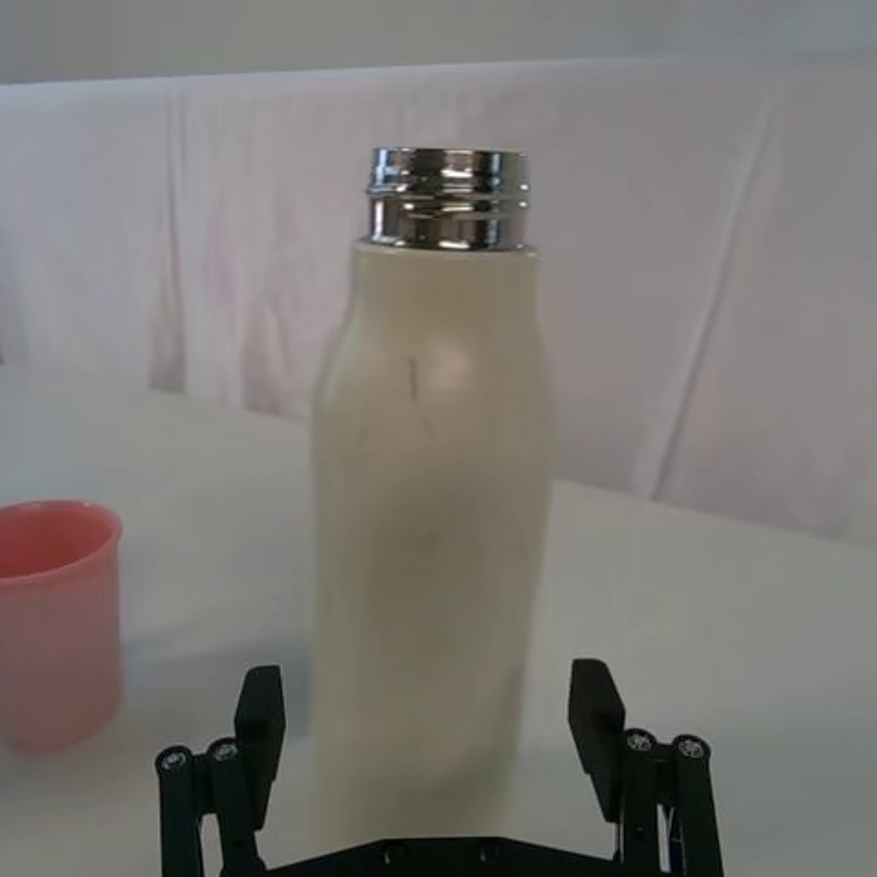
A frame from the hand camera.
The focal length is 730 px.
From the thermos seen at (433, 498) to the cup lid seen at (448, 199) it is 7 cm.
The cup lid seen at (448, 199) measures 2 cm across.
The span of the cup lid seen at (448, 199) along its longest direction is 4 cm.
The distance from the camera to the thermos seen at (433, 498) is 17 cm.
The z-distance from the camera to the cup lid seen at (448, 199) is 16 cm.
